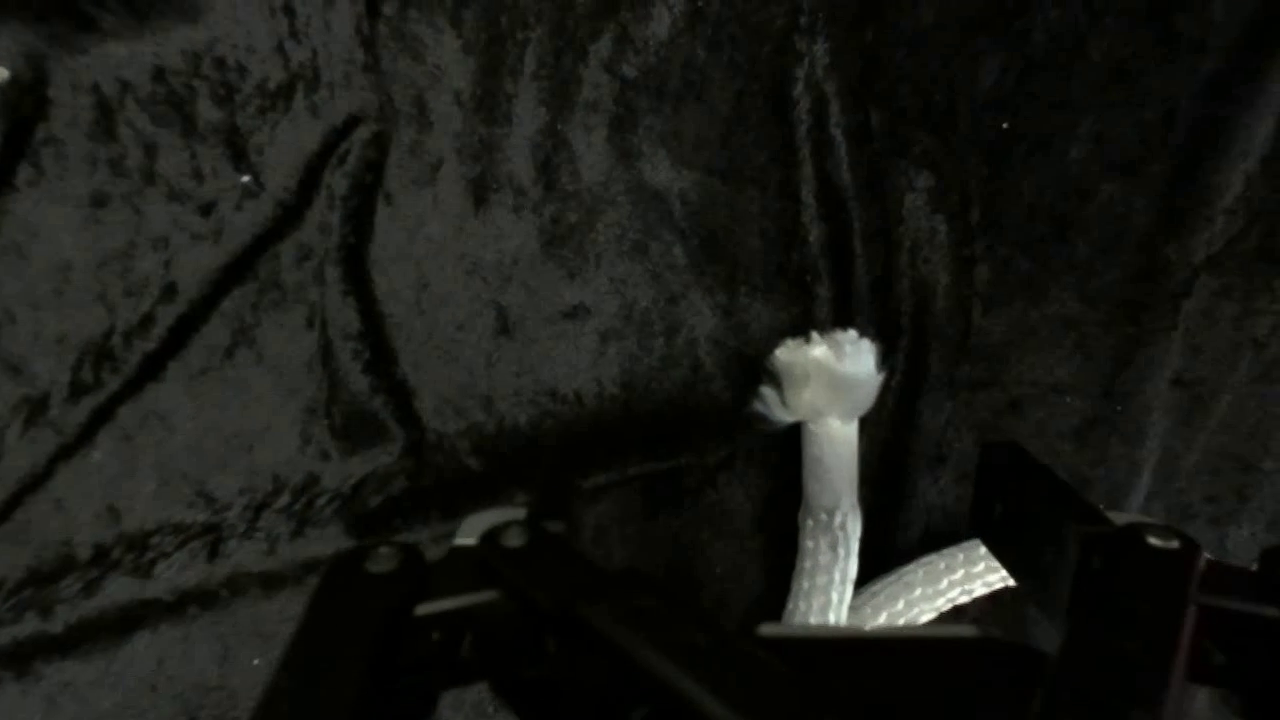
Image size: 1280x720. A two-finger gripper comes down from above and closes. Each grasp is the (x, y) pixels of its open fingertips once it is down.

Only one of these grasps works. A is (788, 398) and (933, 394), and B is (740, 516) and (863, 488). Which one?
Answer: B

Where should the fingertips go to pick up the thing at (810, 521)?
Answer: [[731, 466], [878, 462]]

